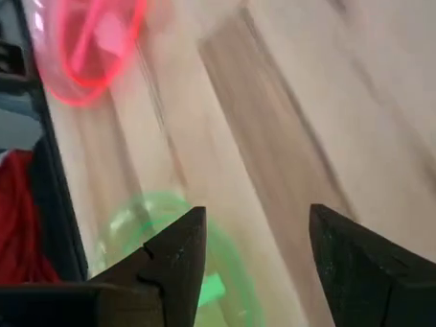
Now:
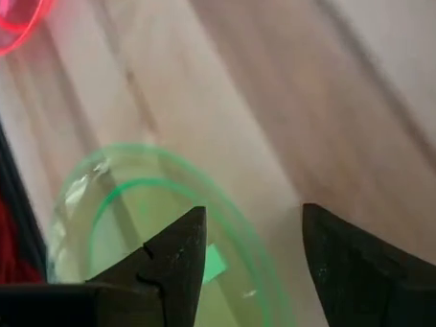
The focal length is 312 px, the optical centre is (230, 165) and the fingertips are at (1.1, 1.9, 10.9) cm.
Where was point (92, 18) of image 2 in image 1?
[147, 93]
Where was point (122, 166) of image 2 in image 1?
[157, 209]
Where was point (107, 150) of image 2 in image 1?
[147, 193]
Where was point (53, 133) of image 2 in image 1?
[104, 171]
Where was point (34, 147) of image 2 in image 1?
[86, 178]
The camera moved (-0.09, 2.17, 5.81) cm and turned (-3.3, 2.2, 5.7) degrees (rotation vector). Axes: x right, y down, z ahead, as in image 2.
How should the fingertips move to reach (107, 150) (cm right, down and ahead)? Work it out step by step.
In image 1: (147, 193)
Lens distortion: small
Corrected for the turn = (147, 193) rotated by (3.3, -2.2, -5.7) degrees = (137, 184)
Disparity in y = 184 - 150 = 34 px
Pixels from centre = 184 - 165 = 19 px
Depth = (focal length * move down - pixels from centre * move ahead) / disparity = (312 * 2.17 - 19 * 5.81) / 34 = (677.04 - 110.39) / 34 = 566.65 / 34 = 16.7 cm
Right of the camera = (x - centre x) * depth / focal length = (107 - 230) * 16.7 / 312 = -6.6 cm
Down from the camera = (y - centre y) * depth / focal length = (150 - 165) * 16.7 / 312 = -0.8 cm
From the fingertips = (right, down, depth) - fingertips = (-6.6, -0.8, 16.7) - (1.1, 1.9, 10.9) = (-7.7, -2.7, 5.8) cm
Between the fingers? no
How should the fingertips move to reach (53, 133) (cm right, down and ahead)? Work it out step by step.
In image 1: (104, 171)
Lens distortion: small
Corrected for the turn = (104, 171) rotated by (3.3, -2.2, -5.7) degrees = (90, 166)
Disparity in x = 90 - 53 = 37 px
Pixels from centre = 90 - 230 = -140 px
Depth = (focal length * move right - pixels from centre * move ahead) / disparity = (312 * (-0.09) - (-140) * 5.81) / 37 = (-28.08 - (-813.4)) / 37 = 785.32 / 37 = 21.2 cm
Right of the camera = (x - centre x) * depth / focal length = (53 - 230) * 21.2 / 312 = -12.0 cm
Down from the camera = (y - centre y) * depth / focal length = (133 - 165) * 21.2 / 312 = -2.2 cm
From the fingertips = (right, down, depth) - fingertips = (-12.0, -2.2, 21.2) - (1.1, 1.9, 10.9) = (-13.1, -4.1, 10.3) cm
Between the fingers? no
